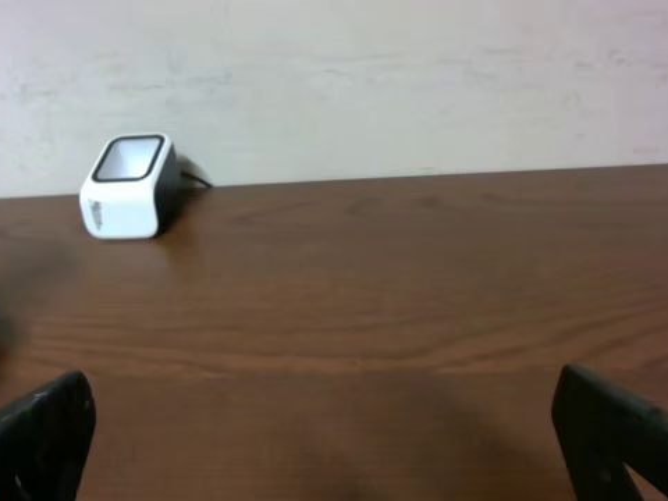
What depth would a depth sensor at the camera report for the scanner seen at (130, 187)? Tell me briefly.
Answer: Somewhere near 18.5 inches.
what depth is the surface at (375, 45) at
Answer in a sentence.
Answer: Its depth is about 20.3 inches.
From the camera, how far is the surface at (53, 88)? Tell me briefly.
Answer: Somewhere near 21.6 inches.
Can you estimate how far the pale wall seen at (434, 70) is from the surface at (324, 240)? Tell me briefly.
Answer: Somewhere around 9.6 inches.
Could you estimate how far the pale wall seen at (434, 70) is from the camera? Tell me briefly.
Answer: Roughly 20.8 inches.
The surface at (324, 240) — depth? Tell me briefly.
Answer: Around 18.4 inches.
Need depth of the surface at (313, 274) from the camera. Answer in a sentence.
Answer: The depth is 16.3 inches.
